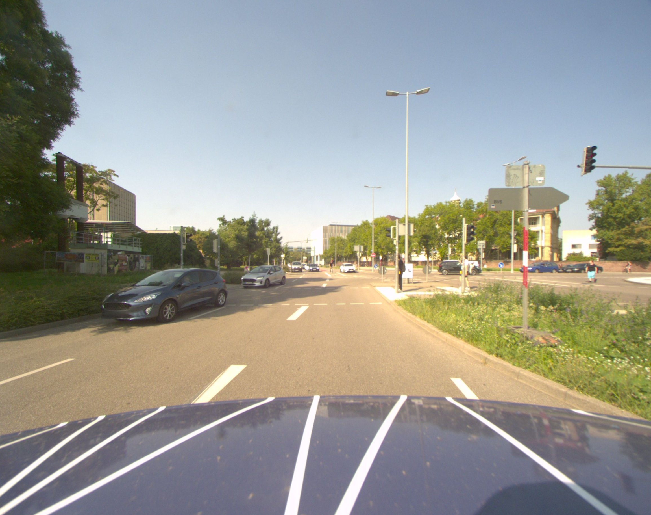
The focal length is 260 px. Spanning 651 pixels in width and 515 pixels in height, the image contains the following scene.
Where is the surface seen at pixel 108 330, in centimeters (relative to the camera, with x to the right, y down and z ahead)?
(-579, 195, 658)

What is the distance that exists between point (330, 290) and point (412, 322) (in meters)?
8.64

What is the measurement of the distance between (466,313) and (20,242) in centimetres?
1906

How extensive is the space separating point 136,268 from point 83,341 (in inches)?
816

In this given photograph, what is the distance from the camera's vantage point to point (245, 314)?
27.6 ft

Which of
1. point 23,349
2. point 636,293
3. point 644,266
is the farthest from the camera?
point 644,266

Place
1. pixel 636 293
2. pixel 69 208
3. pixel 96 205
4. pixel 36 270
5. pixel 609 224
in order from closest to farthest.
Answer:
pixel 636 293 → pixel 69 208 → pixel 36 270 → pixel 96 205 → pixel 609 224

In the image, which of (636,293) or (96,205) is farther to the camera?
(96,205)

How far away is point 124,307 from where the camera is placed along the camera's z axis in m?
6.19

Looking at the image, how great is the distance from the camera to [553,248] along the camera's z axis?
7646cm

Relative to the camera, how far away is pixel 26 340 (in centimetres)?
575

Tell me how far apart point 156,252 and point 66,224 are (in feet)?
80.7

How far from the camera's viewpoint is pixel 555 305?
5.77m

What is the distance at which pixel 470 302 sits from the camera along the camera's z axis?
6.72 meters

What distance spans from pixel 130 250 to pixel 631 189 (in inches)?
3818

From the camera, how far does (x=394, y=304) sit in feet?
29.8

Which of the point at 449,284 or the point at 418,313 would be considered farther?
the point at 449,284

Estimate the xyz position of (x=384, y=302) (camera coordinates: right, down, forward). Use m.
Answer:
(2.31, 1.82, 10.23)

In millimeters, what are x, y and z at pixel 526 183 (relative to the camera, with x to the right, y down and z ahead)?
(3012, -1103, 4011)

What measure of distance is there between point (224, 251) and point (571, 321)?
39.8m

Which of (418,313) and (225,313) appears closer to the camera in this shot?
(418,313)

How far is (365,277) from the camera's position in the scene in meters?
25.9

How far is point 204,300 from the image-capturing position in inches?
330
